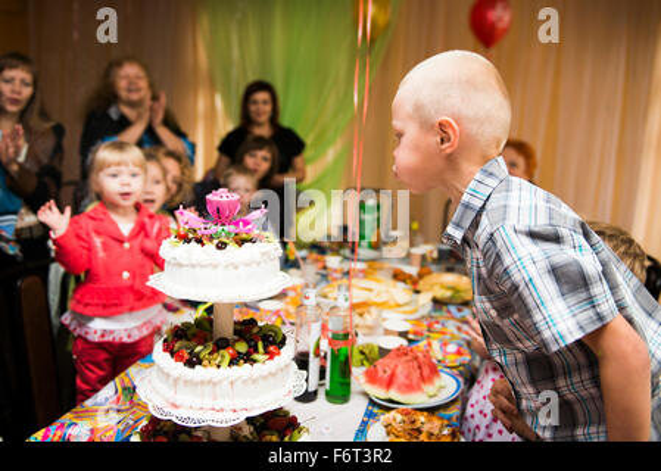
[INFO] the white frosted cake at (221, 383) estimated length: 242 mm
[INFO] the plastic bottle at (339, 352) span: 243 mm
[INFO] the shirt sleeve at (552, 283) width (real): 129 mm
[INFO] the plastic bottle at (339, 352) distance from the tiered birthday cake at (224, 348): 348 mm
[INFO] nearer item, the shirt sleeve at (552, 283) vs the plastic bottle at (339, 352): the shirt sleeve
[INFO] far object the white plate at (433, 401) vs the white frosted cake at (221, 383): the white plate
